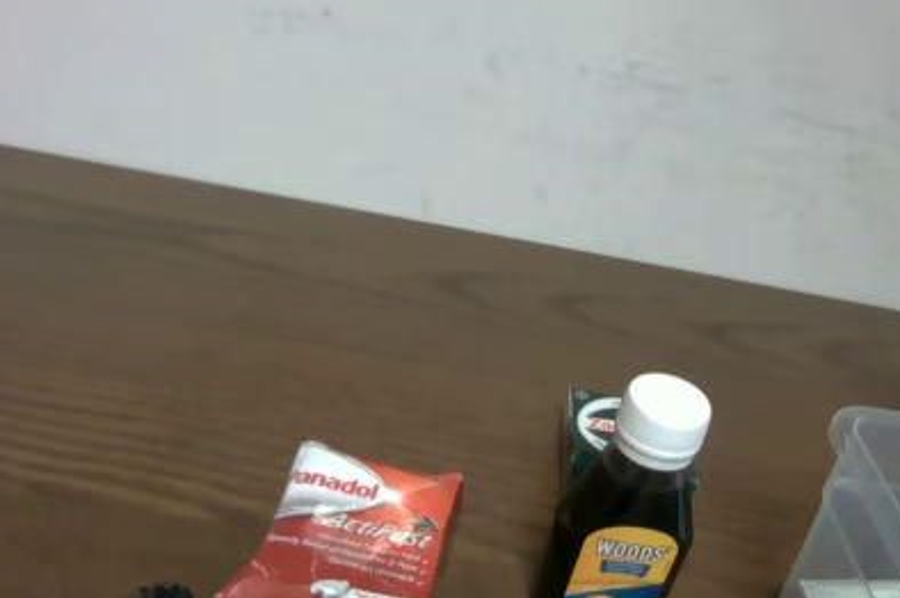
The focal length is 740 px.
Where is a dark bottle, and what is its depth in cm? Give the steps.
Location: (617, 548)
Opposite edges: (573, 484), (691, 538)
Apparent size = sqrt((691 - 573)^2 + (538 - 484)^2) = 130 px
True size: about 4.7 cm
Distance from the camera = focal length * true size / apparent size = 740 * 4.7 / 130 = 26.8 cm
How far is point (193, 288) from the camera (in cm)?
45.6
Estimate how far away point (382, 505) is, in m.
0.283
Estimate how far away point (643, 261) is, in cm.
61.8
